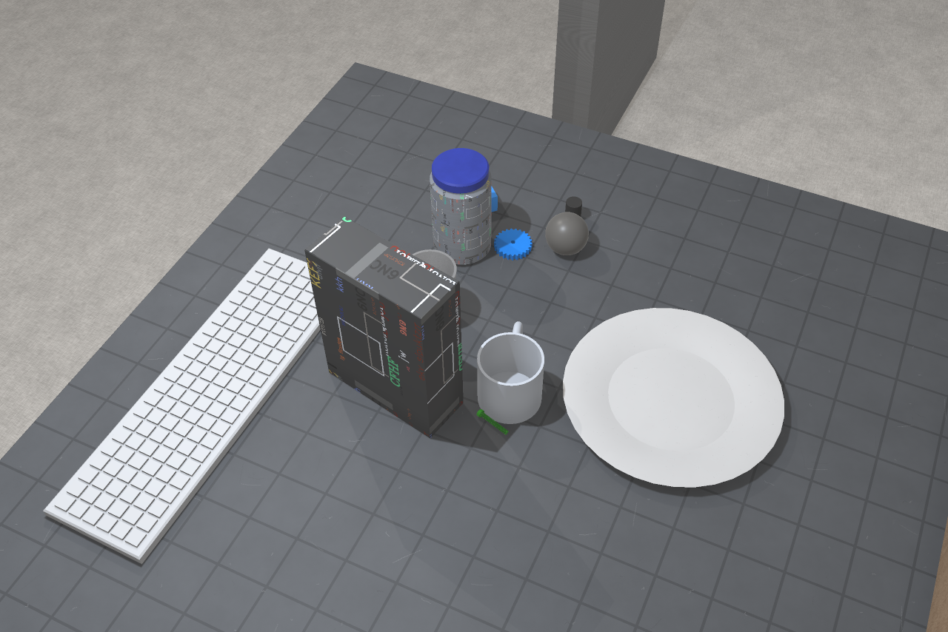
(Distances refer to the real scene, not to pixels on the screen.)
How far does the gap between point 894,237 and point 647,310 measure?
0.38 meters

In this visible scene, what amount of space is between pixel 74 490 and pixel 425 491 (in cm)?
38.1

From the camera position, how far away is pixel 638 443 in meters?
1.14

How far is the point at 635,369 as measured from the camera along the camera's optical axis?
47.57 inches

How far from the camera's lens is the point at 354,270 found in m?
1.03

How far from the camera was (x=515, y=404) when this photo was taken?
1135 millimetres

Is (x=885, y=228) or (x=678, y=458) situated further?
(x=885, y=228)

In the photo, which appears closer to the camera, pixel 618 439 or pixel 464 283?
pixel 618 439

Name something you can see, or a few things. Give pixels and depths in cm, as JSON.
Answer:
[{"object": "ball", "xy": [566, 233], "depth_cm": 129.3}, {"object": "keyboard", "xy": [192, 411], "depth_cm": 115.9}]

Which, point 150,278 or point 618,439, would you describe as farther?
point 150,278

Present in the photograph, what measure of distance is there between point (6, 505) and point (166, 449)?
0.587ft

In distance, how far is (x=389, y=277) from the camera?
1.02 meters

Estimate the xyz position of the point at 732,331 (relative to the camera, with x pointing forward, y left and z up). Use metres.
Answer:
(1.229, -0.316, -0.019)

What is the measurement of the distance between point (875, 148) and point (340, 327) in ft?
6.15

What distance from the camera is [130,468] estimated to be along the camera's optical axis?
1111 millimetres

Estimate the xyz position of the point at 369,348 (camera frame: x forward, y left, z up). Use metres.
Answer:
(1.103, 0.115, -0.036)

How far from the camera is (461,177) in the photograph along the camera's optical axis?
4.015ft

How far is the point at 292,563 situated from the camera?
3.462ft
